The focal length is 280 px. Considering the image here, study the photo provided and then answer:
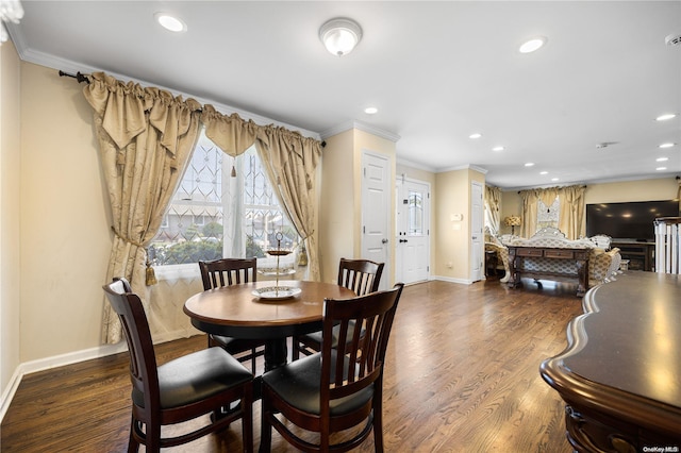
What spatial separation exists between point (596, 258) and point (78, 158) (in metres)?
7.31

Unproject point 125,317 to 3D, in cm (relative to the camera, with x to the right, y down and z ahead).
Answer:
(-85, 36, 110)

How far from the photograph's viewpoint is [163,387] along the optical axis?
3.91 feet

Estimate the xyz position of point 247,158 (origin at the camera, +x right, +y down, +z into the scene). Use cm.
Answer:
(-113, -82, 341)

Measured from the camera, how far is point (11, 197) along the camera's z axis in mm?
1959

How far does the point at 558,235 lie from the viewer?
208 inches

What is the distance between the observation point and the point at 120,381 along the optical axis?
2088 millimetres

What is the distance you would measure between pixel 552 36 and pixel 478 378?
259 cm

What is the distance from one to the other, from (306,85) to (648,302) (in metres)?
2.81

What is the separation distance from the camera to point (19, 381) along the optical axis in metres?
2.04

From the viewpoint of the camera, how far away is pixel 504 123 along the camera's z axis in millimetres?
3707

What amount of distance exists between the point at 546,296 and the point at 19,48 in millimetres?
7182

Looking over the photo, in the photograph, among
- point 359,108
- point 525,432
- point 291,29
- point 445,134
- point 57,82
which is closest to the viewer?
point 525,432

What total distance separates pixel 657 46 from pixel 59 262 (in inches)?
197

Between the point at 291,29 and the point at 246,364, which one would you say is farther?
the point at 246,364

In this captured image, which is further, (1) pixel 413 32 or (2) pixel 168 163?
(2) pixel 168 163

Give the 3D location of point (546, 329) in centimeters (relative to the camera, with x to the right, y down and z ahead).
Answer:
(240, 120, 327)

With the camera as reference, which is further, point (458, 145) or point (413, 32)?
point (458, 145)

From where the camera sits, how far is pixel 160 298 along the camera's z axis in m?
2.79

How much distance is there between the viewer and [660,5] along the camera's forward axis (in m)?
1.73

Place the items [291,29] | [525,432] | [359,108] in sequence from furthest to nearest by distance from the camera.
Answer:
1. [359,108]
2. [291,29]
3. [525,432]

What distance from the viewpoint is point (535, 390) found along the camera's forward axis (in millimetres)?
2010

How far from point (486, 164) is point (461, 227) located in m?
1.44
